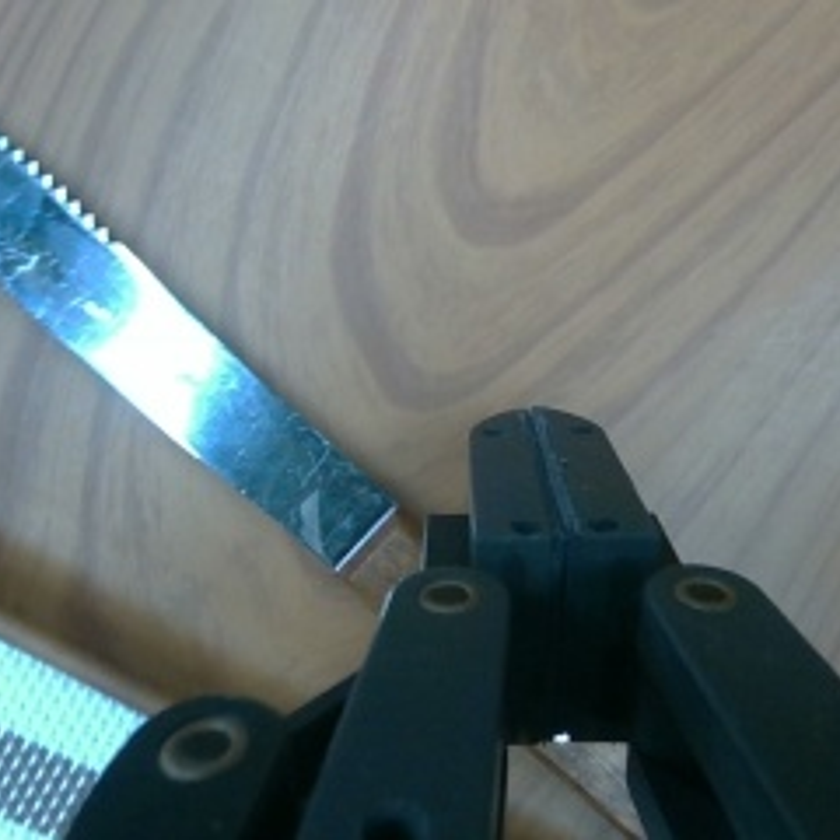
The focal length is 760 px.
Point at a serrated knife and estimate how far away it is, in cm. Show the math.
Pixel: (85, 299)
Edge pixels: (24, 305), (96, 228)
Size in pixels = sqrt((96 - 24)^2 + (305 - 228)^2) = 105 px
True size ≈ 1.5 cm
Distance = focal length * true size / size in pixels = 760 * 1.5 / 105 = 10.9 cm
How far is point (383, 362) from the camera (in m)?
0.11
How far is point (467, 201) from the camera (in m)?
0.11
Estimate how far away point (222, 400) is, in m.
0.11
